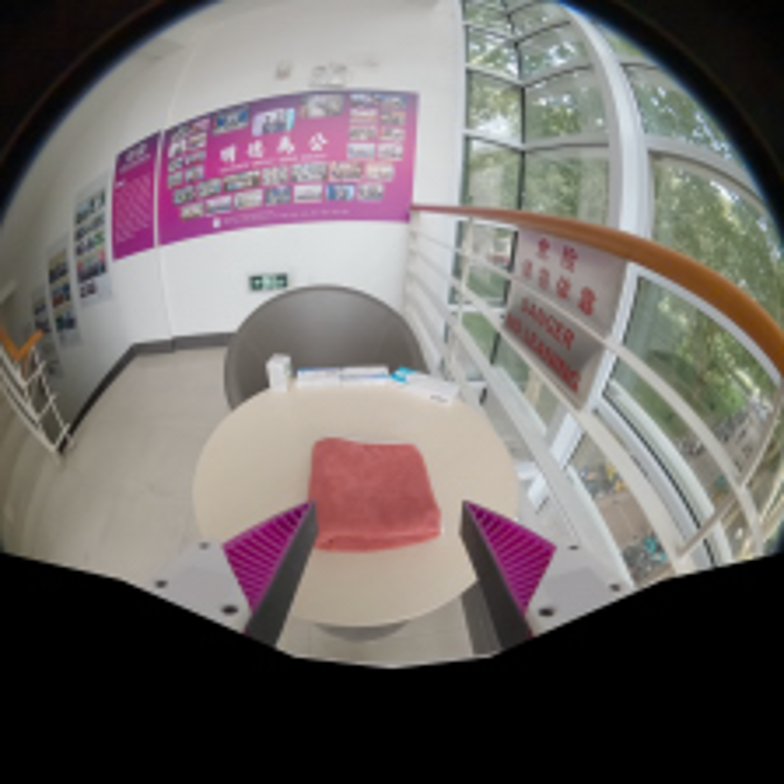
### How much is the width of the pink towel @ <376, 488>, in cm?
18.0 cm

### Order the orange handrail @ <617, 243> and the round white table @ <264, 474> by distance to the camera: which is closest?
the orange handrail

